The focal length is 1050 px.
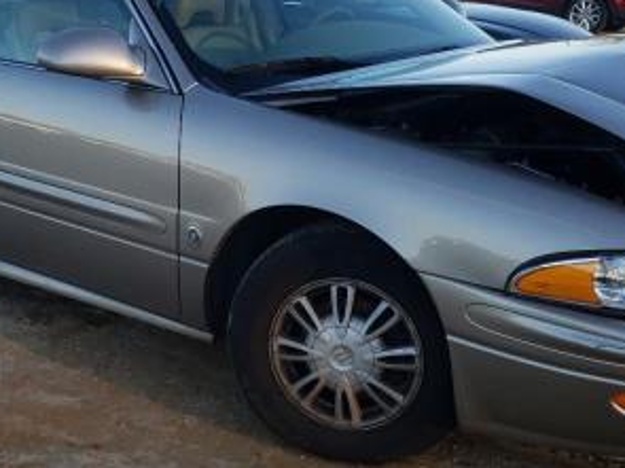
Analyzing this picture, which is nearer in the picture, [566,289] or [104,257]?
[566,289]

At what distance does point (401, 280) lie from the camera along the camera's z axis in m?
2.89

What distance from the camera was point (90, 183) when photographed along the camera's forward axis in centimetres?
352

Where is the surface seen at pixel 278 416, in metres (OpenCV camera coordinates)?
(-0.10, 0.56, 3.18)

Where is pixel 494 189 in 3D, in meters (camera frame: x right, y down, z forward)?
(0.47, -0.12, 2.74)

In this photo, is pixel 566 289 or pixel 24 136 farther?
pixel 24 136

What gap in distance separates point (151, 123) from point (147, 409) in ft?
3.19

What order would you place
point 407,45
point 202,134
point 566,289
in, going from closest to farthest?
point 566,289 < point 202,134 < point 407,45

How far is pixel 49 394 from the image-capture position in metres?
3.63

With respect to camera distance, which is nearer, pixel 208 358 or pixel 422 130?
pixel 422 130

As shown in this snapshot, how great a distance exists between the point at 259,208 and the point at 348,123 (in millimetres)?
365

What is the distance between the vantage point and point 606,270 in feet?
8.51

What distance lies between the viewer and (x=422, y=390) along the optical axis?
2915 mm

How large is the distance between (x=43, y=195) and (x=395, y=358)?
1472 millimetres

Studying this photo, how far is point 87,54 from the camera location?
328 centimetres

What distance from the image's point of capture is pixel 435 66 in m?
3.47

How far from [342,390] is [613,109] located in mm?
1093

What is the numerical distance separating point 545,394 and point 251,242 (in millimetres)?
1045

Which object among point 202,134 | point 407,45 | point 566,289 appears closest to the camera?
point 566,289

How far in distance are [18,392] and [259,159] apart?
129cm

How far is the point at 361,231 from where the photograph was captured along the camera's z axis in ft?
9.74

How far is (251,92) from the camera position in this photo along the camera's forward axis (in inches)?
129

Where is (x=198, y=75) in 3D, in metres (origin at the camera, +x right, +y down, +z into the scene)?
(-0.37, -0.51, 3.34)
